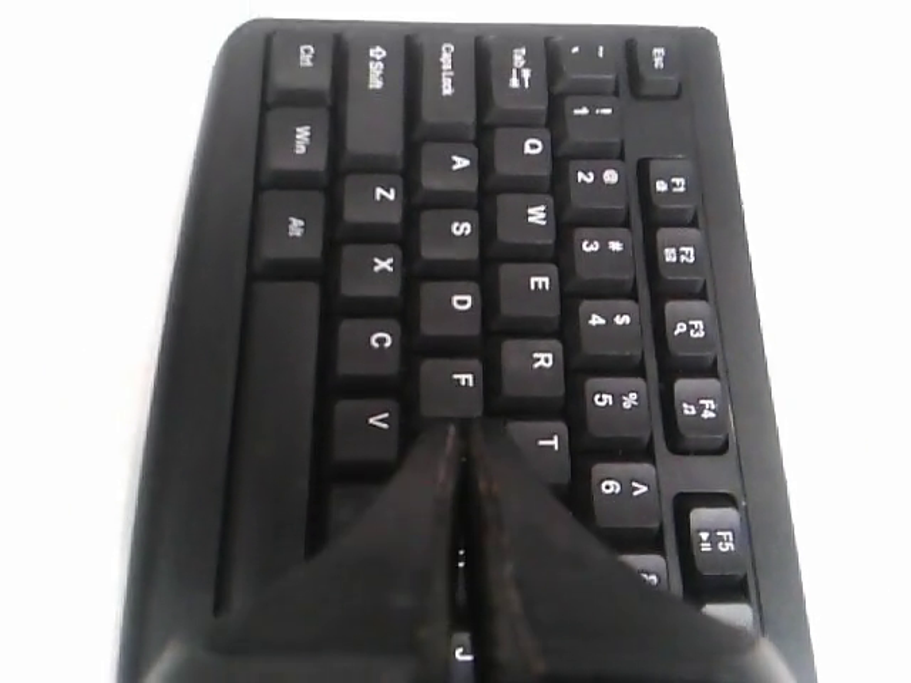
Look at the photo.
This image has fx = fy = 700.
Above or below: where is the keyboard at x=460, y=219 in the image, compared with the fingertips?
Above
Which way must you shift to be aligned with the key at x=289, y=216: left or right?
Left
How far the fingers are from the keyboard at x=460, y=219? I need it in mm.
Approx. 78 mm
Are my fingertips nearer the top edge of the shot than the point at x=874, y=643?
Yes
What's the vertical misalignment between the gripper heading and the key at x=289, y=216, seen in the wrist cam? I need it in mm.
35 mm up
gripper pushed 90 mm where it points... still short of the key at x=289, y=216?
No
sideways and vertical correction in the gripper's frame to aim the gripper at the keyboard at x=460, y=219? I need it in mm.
1 mm right / 35 mm up
